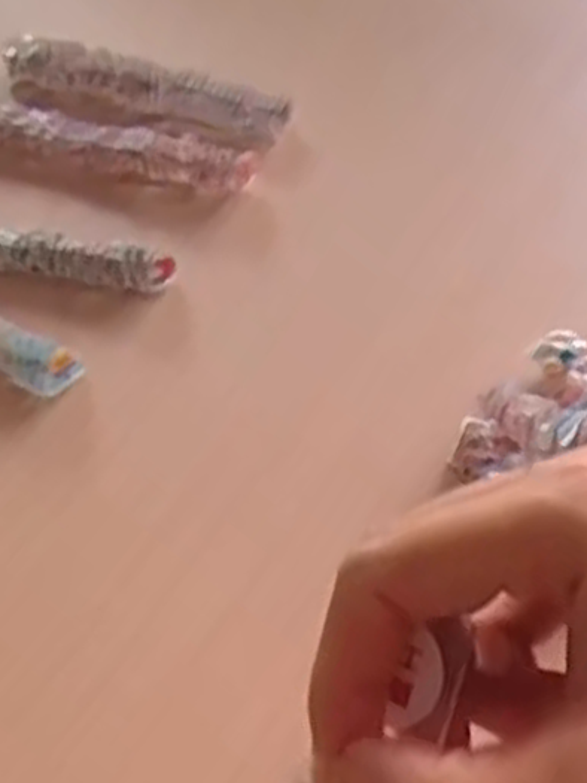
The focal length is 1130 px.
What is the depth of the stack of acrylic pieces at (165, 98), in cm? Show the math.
Opposite edges: (3, 55), (286, 126)
Actual size ≈ 11.9 cm
Size in pixels = √((286 − 3)² + (126 − 55)²) = 292 px
Depth = focal length × actual size / size in pixels = 1130 × 11.9 / 292 = 46.1 cm
